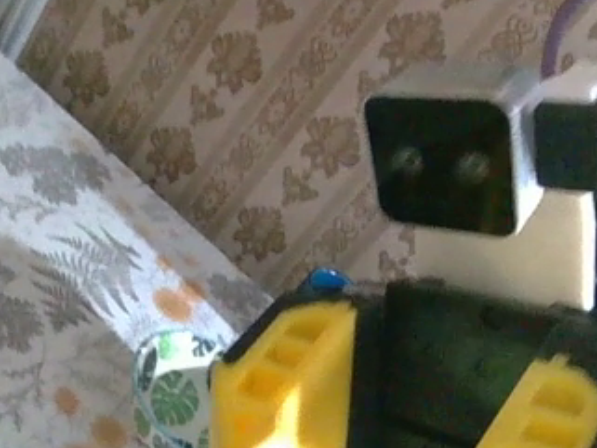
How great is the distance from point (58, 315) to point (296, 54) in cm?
37.4

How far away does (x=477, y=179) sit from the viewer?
190mm

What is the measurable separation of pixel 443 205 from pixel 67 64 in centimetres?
76.5

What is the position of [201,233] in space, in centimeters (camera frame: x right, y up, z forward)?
(-11.7, -1.1, 86.9)

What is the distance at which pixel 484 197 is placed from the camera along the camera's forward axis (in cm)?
19.1

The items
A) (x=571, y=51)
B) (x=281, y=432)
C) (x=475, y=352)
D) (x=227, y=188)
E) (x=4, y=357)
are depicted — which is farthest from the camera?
(x=227, y=188)

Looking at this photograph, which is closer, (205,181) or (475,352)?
(475,352)

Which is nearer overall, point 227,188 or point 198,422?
point 198,422

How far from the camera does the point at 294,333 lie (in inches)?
7.91

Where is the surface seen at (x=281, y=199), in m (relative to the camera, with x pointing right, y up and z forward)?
(-0.020, 0.027, 0.822)

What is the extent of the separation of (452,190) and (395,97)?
0.095 ft

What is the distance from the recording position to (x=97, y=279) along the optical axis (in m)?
0.635

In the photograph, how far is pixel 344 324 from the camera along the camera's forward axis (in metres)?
0.199

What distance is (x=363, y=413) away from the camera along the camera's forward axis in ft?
0.700

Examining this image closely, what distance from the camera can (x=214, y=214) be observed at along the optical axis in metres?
0.857

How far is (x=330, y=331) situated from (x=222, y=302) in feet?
1.784

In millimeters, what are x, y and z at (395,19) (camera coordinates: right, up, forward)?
(96, 204, 731)

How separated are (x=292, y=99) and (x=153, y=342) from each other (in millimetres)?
347

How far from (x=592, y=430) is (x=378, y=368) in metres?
0.075

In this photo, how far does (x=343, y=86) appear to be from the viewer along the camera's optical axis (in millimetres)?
765

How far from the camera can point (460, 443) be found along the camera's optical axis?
8.18 inches

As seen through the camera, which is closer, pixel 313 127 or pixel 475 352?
pixel 475 352

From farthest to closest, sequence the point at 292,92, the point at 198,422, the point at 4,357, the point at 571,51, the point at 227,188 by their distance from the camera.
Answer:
the point at 227,188 → the point at 292,92 → the point at 571,51 → the point at 198,422 → the point at 4,357
